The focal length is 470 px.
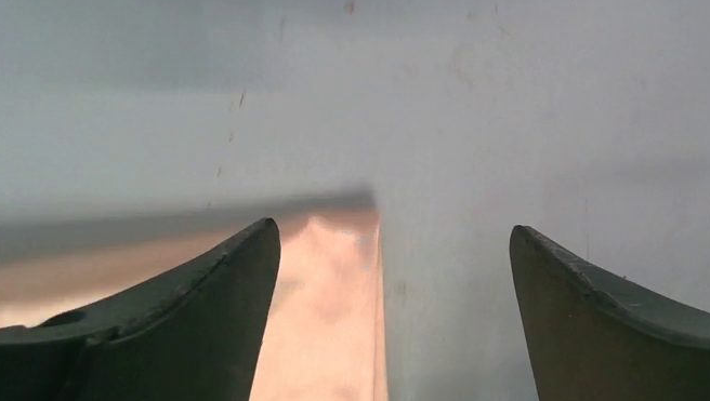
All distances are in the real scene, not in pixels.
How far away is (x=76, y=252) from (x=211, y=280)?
0.12m

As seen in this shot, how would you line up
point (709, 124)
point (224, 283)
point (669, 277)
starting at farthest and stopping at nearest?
point (669, 277)
point (709, 124)
point (224, 283)

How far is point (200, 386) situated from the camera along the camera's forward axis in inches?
3.87

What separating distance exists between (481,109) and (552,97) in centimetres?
3.8

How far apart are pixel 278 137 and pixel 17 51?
0.304 feet

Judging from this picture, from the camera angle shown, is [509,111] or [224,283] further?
[509,111]

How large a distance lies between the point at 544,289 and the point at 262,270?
7.9 cm

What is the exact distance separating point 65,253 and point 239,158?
77 mm

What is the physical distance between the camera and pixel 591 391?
0.09 m

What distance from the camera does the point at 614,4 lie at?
0.21m

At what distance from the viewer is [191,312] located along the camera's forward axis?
0.09 metres

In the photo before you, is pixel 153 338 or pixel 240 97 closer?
pixel 153 338

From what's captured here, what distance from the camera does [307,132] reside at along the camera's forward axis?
199 millimetres

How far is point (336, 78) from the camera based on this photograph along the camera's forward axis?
7.60 inches

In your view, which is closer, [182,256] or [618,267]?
[182,256]

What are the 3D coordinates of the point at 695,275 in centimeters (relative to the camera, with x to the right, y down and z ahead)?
(21.8, 4.8, 27.9)

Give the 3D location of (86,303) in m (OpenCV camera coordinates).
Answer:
(-0.111, 0.042, 0.204)

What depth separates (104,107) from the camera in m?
0.18

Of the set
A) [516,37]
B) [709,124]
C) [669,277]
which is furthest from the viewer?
[669,277]

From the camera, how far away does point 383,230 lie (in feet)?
0.73

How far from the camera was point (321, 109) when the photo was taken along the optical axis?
0.20 meters

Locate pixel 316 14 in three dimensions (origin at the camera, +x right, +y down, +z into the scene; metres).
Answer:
(-0.015, -0.074, 0.182)

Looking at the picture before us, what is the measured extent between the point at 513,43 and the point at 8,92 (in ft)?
0.65
